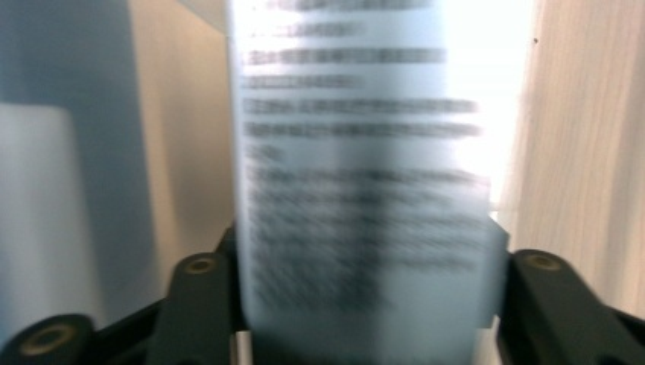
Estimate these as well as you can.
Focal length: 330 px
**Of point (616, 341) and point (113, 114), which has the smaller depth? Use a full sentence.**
Point (616, 341) and point (113, 114) differ in depth, and the closer of them is point (616, 341).

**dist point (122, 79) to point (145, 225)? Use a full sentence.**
A straight line from point (122, 79) to point (145, 225) would be 0.061 metres long.

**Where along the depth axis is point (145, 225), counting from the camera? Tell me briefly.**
Point (145, 225) is at a depth of 0.143 metres.

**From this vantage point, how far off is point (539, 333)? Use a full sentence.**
As far as I can tell, point (539, 333) is 0.061 metres from the camera.

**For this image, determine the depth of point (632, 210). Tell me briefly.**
Point (632, 210) lies at roughly 0.133 metres from the camera.

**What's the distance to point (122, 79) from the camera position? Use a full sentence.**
From where the picture was taken, point (122, 79) is about 0.130 metres away.

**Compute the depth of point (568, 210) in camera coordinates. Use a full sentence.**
From where the picture was taken, point (568, 210) is about 0.134 metres away.

